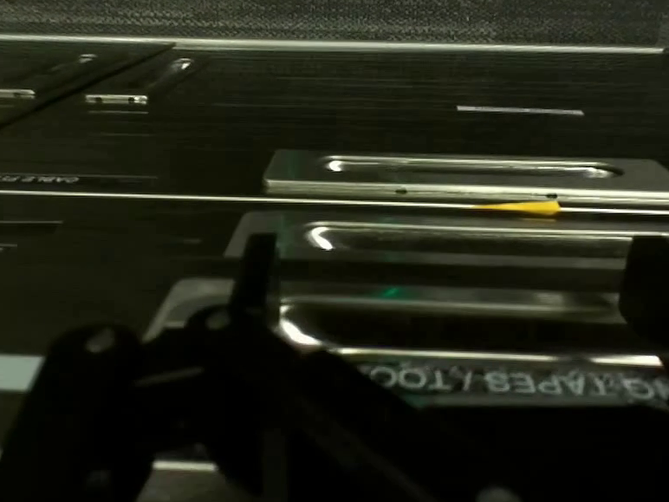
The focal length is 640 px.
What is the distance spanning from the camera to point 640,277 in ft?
0.506

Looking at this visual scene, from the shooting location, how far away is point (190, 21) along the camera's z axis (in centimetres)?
92.1

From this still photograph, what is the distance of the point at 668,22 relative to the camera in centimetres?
87.2

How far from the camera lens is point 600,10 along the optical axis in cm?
87.3

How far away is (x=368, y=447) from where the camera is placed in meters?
0.078

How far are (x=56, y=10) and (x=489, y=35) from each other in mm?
634

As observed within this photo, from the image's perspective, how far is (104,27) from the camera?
0.935 meters

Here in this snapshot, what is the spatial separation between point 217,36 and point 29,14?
285 mm

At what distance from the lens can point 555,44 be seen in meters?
0.894

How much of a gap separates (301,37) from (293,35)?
0.038ft

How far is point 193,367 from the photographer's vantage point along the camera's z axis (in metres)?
0.111

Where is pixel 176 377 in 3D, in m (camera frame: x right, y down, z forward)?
(-0.028, 0.022, 0.113)

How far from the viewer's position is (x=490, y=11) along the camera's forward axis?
0.885 meters

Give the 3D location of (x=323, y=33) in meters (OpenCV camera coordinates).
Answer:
(-0.016, -0.316, 0.913)

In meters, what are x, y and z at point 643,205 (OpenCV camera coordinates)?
(0.157, -0.023, 0.321)
